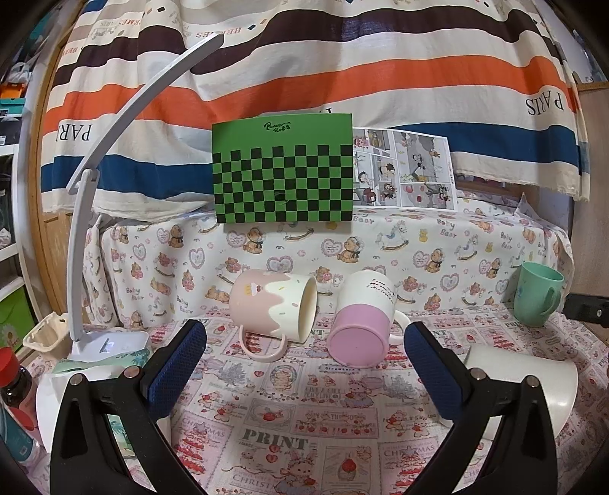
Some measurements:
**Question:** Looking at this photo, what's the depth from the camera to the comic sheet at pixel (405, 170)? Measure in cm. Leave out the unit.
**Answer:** 37.5

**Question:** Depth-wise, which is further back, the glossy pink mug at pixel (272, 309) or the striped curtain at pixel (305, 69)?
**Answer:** striped curtain

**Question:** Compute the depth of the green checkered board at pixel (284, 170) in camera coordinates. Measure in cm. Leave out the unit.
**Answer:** 26.2

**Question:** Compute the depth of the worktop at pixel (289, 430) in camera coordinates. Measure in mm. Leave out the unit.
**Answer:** 156

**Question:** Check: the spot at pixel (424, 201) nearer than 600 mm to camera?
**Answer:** Yes

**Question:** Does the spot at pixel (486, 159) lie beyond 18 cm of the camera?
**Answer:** Yes

